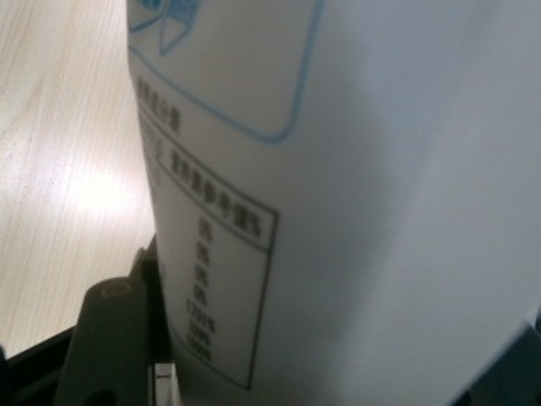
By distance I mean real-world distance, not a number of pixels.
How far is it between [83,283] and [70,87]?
0.552ft

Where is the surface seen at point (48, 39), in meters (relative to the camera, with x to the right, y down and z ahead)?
(-0.114, -0.084, 0.177)

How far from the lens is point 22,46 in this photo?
0.160 m

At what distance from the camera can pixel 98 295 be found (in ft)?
0.247

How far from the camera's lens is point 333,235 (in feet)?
0.164

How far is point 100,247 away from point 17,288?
0.117m

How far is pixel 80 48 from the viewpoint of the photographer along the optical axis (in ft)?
0.687

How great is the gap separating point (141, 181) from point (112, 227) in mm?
67

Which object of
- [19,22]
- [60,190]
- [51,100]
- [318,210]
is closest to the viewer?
[318,210]

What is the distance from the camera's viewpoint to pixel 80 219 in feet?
0.868

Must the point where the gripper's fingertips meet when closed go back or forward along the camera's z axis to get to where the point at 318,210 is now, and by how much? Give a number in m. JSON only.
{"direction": "back", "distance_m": 0.064}

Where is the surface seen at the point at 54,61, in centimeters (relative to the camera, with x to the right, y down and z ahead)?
(-11.7, -7.6, 18.8)

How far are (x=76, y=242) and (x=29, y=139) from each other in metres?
0.109

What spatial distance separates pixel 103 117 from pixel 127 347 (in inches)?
9.47

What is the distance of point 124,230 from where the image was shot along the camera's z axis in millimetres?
371

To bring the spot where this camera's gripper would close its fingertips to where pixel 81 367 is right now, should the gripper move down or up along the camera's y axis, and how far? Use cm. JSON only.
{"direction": "down", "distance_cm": 1.8}

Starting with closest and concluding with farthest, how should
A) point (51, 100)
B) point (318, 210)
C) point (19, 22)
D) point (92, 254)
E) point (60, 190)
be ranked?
point (318, 210), point (19, 22), point (51, 100), point (60, 190), point (92, 254)

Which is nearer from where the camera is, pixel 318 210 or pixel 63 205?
pixel 318 210

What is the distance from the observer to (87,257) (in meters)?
0.293

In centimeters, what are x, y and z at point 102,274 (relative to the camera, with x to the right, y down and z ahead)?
(-16.2, 6.9, 33.8)

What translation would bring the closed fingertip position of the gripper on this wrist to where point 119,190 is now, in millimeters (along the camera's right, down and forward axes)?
(-139, -20, 217)

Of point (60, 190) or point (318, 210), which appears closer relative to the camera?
point (318, 210)

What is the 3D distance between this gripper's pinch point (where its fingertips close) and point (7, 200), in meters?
0.148

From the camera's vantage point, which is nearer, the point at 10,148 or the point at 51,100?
the point at 10,148

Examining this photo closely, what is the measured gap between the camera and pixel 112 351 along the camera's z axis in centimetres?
6.0

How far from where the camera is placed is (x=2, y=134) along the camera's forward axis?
0.529 feet

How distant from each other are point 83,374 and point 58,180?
20.0 centimetres
